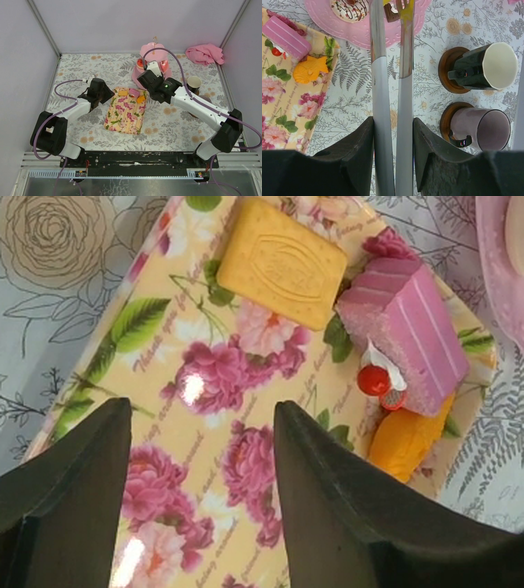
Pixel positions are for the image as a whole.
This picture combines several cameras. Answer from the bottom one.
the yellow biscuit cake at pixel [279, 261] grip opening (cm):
3
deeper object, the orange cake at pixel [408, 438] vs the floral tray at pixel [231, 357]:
orange cake
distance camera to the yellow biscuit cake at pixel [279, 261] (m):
0.22
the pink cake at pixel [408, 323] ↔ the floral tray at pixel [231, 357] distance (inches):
3
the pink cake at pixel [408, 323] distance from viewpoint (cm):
24
